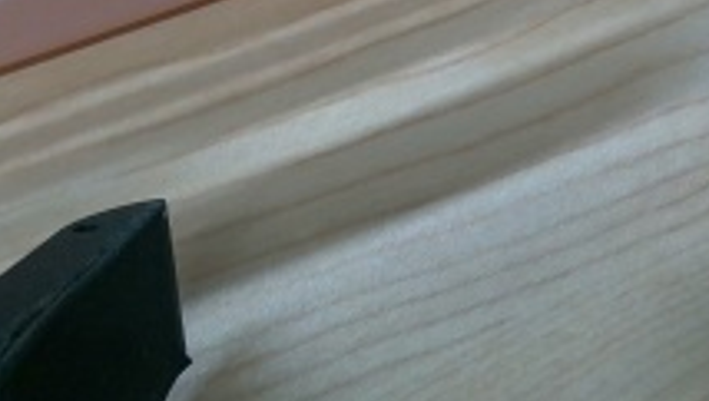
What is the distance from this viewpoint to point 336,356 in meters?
0.106

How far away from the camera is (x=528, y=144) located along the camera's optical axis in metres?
0.118

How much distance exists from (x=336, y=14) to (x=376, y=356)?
65 millimetres

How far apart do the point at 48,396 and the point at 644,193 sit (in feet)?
0.290

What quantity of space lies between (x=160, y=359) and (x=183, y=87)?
5.4 centimetres

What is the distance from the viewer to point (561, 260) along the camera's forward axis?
0.108m

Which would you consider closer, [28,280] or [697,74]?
[28,280]

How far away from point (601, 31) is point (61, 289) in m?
0.099

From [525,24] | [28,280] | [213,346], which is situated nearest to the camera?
[28,280]

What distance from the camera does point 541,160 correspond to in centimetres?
11.7

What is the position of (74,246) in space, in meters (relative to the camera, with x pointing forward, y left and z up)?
(0.084, 0.031, -0.005)

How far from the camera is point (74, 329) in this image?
0.244 feet

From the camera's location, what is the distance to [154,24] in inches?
5.47

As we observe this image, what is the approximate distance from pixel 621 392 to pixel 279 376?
49mm

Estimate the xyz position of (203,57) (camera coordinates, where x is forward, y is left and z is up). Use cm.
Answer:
(13.4, 2.7, 2.6)

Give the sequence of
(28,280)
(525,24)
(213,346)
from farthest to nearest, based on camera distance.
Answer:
(525,24) > (213,346) > (28,280)

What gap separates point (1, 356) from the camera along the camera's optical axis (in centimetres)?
6.5

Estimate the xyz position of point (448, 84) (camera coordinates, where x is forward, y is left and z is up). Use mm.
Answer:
(126, -17, 20)

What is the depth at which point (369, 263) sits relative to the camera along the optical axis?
112 mm

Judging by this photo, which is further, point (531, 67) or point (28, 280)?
point (531, 67)

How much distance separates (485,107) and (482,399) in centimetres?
5.0

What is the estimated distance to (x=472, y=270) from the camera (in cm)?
10.9

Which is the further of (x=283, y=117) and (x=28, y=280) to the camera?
(x=283, y=117)
